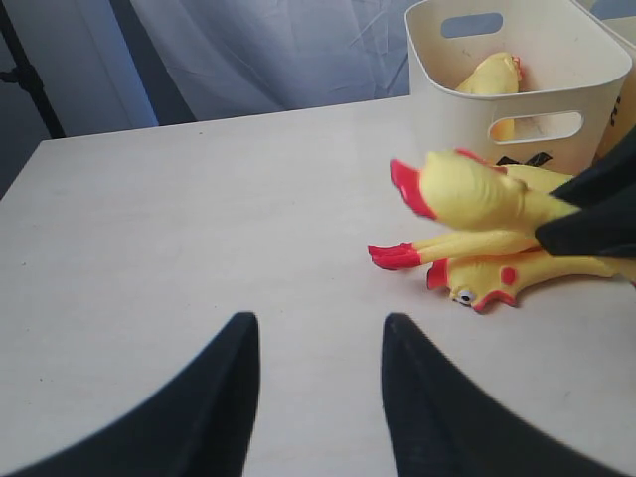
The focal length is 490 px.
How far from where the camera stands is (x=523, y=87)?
2.063 feet

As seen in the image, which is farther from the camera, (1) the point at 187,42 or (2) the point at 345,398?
(1) the point at 187,42

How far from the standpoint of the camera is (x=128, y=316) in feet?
1.55

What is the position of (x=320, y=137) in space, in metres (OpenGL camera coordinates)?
(0.006, 0.107, -0.663)

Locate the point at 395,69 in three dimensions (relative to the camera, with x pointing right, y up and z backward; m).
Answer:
(0.137, 0.257, -0.856)

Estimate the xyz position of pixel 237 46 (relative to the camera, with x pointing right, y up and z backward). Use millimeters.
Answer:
(-147, 315, -910)

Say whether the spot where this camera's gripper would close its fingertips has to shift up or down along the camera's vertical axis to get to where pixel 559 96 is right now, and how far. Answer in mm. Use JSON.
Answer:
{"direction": "up", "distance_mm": 131}

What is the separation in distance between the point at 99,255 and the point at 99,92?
622mm

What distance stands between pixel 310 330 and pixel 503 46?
443 mm

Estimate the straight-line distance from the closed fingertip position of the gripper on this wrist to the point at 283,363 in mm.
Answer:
310

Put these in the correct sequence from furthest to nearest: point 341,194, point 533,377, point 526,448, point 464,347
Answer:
point 341,194
point 464,347
point 533,377
point 526,448

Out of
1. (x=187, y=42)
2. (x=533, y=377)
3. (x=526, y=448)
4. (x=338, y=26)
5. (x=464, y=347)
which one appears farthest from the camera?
(x=187, y=42)

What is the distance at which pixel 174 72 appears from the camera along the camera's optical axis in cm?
97.8

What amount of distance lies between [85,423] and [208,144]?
15.51 inches

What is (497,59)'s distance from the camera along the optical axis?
58.7 centimetres

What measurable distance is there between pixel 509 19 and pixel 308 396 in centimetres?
50.3

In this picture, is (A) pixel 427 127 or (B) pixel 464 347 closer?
(B) pixel 464 347

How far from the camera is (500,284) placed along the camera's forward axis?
0.42 m

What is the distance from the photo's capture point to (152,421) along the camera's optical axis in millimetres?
72

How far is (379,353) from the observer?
41.1 cm

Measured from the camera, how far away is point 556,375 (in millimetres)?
380

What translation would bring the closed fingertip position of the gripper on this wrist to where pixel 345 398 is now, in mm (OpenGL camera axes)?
(21, -111, -265)

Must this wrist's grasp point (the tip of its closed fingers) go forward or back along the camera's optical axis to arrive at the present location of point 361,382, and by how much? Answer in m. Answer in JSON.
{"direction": "forward", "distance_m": 0.274}

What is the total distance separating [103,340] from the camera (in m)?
0.45

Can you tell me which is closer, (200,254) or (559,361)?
(559,361)

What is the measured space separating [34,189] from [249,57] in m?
0.45

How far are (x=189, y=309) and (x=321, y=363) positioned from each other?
0.469ft
